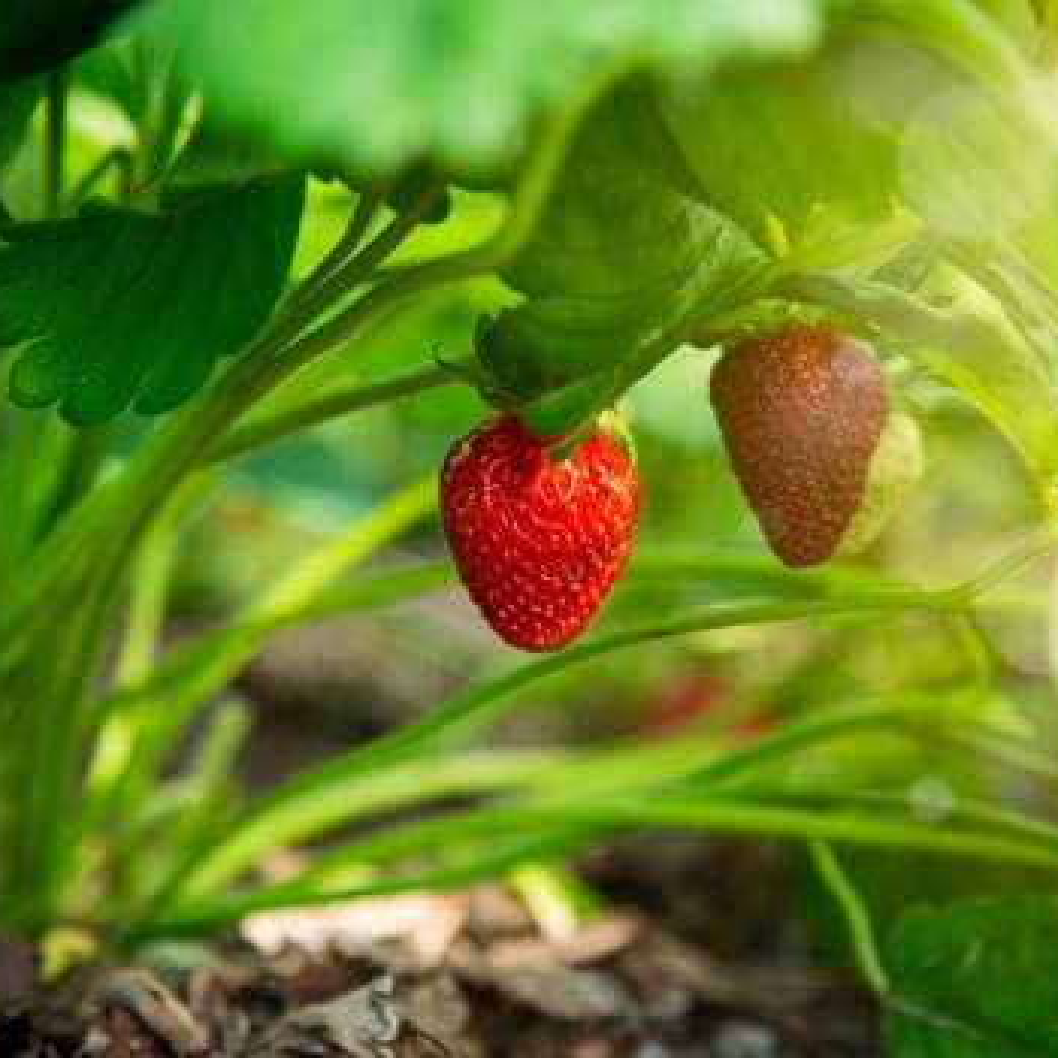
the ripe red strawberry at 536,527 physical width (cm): 2.9
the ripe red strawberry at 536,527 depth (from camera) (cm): 45.9
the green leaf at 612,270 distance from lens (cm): 41.7
